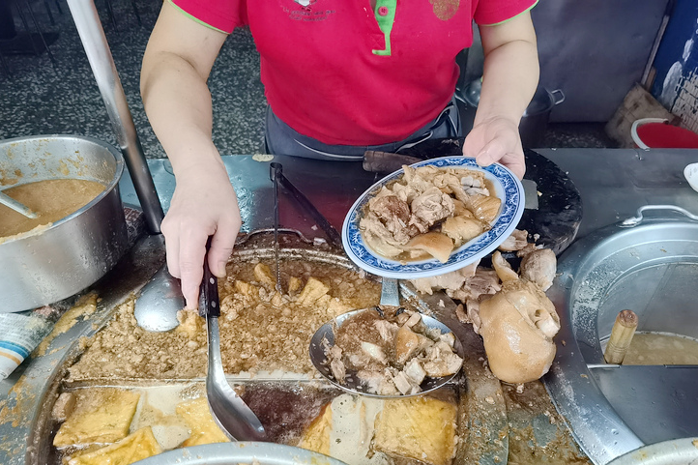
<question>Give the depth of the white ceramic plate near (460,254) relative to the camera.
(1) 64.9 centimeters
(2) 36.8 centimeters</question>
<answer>1</answer>
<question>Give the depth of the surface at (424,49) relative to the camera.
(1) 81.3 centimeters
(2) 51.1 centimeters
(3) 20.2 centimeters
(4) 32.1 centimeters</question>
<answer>1</answer>
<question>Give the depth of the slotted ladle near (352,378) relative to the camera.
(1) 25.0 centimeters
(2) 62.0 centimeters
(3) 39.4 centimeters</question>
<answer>2</answer>
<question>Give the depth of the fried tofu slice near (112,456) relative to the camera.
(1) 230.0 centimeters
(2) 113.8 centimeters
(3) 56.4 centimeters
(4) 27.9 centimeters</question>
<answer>3</answer>
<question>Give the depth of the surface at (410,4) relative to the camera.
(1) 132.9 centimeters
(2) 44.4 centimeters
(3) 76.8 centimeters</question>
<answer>3</answer>
